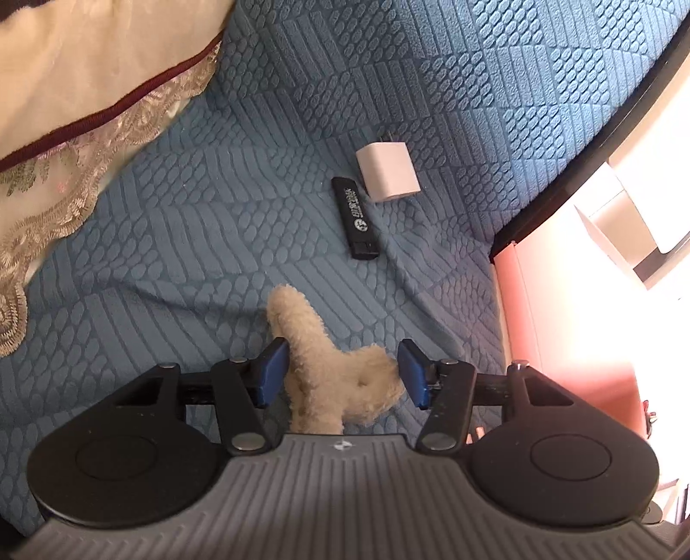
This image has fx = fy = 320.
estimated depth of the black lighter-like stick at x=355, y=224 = 9.9 inches.
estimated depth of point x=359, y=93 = 10.4 inches.
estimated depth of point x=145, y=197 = 7.2 inches.
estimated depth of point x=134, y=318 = 5.7 inches.
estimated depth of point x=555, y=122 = 9.3 inches.
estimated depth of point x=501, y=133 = 10.4 inches.
